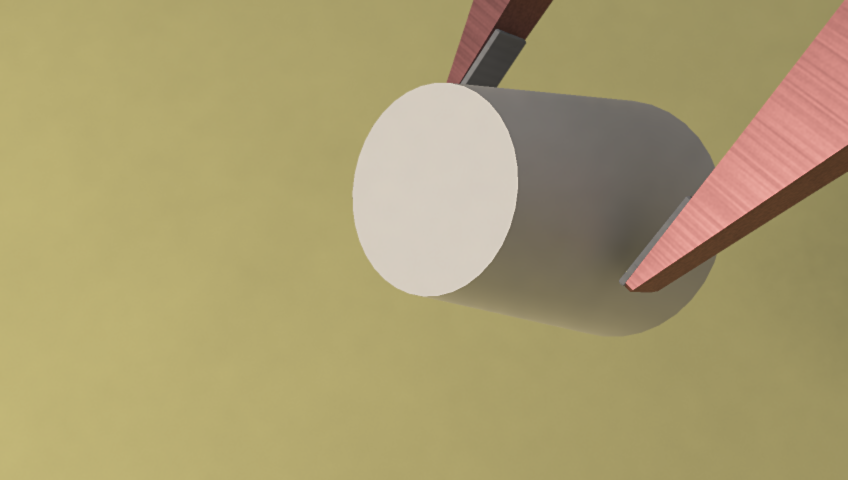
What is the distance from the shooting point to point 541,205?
0.201 m

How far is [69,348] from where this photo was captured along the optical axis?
41.5cm

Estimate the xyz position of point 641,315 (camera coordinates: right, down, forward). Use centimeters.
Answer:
(5.7, 2.0, 25.0)

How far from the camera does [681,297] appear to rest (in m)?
0.252

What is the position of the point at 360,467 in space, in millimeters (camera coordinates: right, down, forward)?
(-25, 91, 380)

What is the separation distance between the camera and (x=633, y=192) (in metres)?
0.224

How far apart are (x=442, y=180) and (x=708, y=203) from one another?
2.26 inches

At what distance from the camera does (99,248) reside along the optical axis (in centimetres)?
43.9

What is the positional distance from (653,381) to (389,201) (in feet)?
0.689

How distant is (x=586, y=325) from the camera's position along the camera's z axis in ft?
0.818

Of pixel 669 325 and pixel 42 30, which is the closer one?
pixel 669 325

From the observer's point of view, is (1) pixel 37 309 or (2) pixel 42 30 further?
(2) pixel 42 30

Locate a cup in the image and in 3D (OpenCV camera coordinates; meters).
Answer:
[527, 202], at (0.022, -0.008, 0.198)

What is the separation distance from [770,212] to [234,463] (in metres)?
0.254

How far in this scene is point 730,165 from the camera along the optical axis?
201mm

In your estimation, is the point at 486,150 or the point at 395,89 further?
the point at 395,89

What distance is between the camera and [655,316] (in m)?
0.254

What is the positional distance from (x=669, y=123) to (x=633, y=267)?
0.183 feet
